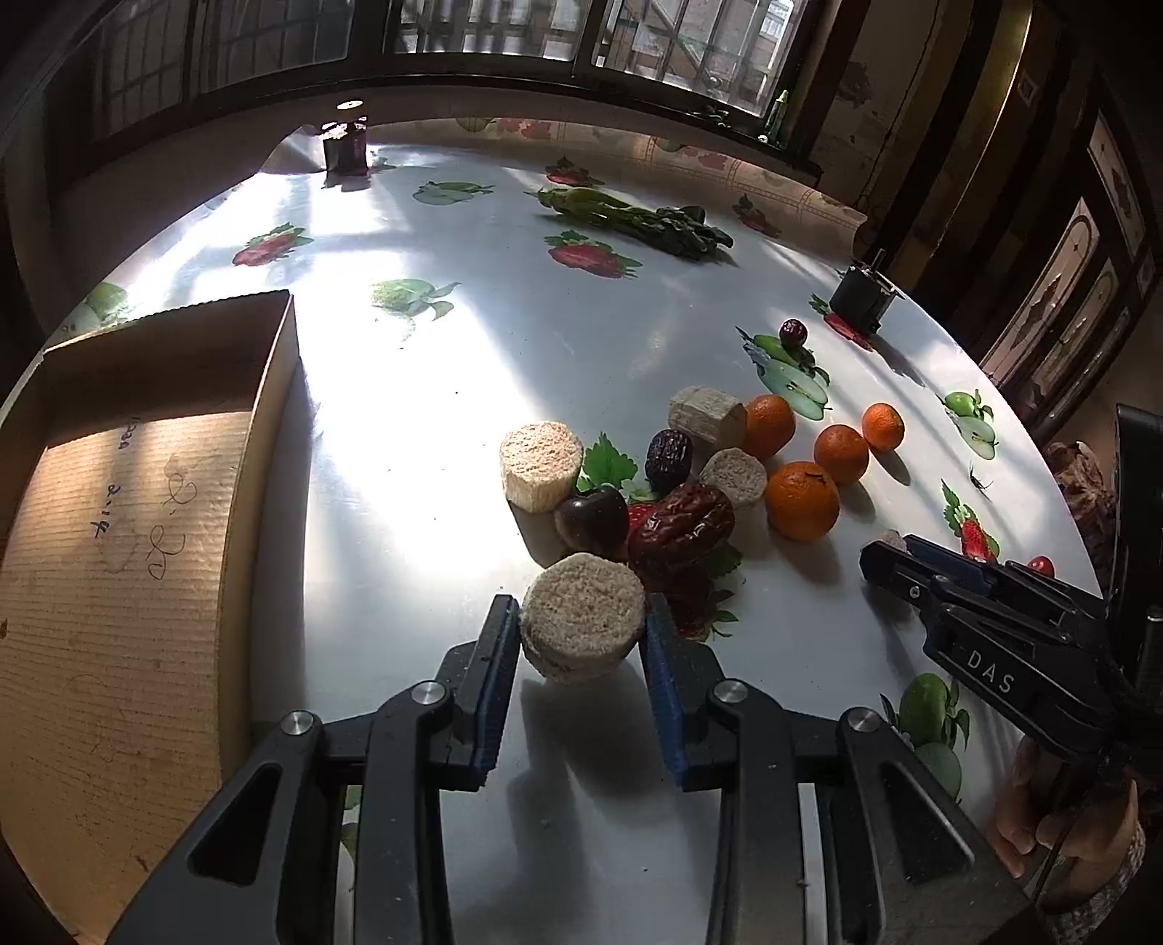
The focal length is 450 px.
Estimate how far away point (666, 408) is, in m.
0.219
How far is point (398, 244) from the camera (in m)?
0.277
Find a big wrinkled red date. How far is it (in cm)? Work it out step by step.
Location: (692, 520)
Opposite edges: (657, 504), (700, 557)
Apparent span = √((700 − 657)² + (557 − 504)²) = 68 px
Real span ≈ 2.4 cm
Distance = focal length × real span / apparent span = 450 × 2.4 / 68 = 15.9 cm
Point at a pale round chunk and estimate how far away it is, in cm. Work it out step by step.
Location: (538, 454)
Opposite edges: (538, 422), (547, 511)
Apparent span = √((547 − 538)² + (511 − 422)²) = 89 px
Real span ≈ 3.3 cm
Distance = focal length × real span / apparent span = 450 × 3.3 / 89 = 16.7 cm
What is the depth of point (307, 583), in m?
0.130
